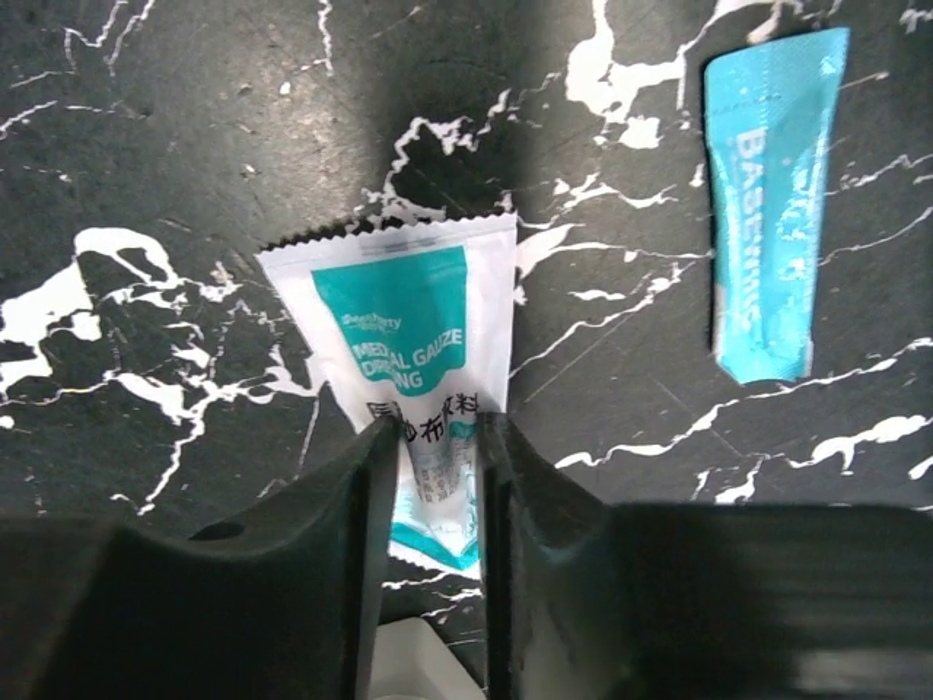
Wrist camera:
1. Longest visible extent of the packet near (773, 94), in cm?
7.5 centimetres
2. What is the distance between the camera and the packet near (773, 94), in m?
0.107 metres
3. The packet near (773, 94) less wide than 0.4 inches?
No
